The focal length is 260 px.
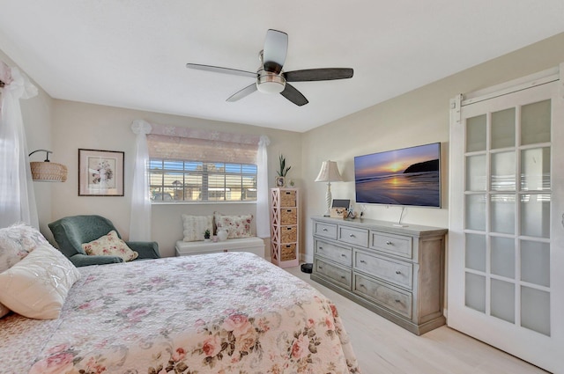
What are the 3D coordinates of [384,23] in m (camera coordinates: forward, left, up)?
(1.75, -0.70, 1.11)

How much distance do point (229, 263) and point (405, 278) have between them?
1670mm

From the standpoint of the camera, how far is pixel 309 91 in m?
2.88

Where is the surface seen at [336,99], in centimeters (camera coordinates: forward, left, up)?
(317, -67, 108)

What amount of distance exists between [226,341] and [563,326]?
2304 mm

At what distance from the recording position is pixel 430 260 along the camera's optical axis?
246 centimetres

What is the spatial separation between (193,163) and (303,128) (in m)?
2.00

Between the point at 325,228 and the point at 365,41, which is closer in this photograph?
the point at 365,41

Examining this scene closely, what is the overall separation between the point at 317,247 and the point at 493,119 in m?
2.43

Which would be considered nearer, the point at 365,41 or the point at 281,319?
the point at 281,319

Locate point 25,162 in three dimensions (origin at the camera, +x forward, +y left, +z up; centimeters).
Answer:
(226, 225, 22)

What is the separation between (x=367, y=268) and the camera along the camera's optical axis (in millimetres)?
2867

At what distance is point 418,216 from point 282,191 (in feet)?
6.87

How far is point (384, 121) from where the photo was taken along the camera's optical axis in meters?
3.22

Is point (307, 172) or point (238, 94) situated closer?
point (238, 94)

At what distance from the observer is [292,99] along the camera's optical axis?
234 centimetres

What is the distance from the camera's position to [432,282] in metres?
2.48

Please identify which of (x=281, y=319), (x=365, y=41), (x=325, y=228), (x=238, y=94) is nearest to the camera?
(x=281, y=319)

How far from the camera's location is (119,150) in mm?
3566

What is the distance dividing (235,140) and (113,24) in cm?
250

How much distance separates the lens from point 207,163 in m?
4.14

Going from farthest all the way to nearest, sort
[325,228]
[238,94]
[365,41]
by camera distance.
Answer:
[325,228] → [238,94] → [365,41]

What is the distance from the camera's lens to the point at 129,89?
290 centimetres
